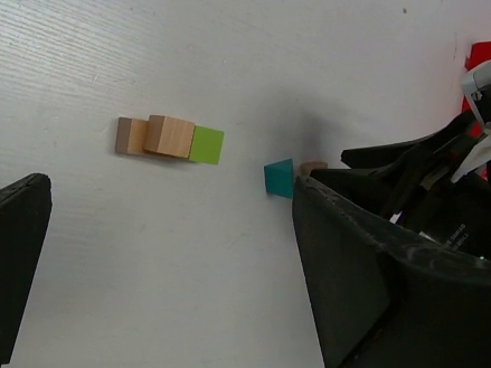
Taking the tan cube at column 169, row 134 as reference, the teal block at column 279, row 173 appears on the right side in the photo.
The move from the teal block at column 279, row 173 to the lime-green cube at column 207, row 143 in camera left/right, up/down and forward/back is 68 mm left, 28 mm up and 79 mm back.
